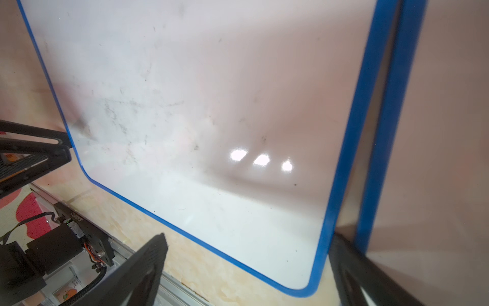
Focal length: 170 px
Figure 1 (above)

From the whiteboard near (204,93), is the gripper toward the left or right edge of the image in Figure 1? right
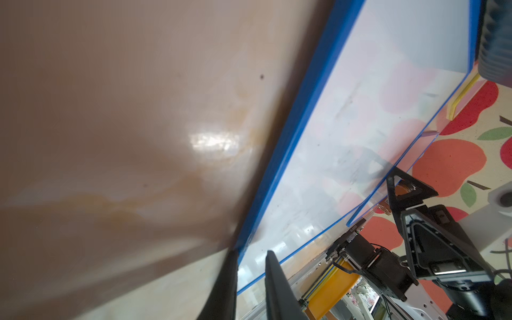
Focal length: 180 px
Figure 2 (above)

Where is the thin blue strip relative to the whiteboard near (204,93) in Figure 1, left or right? right
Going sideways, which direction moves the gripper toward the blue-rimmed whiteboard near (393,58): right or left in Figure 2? right
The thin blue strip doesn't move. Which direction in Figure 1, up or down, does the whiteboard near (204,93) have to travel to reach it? up
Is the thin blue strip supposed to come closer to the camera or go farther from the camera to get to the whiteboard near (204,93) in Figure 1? farther
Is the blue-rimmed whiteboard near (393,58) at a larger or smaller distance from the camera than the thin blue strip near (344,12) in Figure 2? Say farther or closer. farther
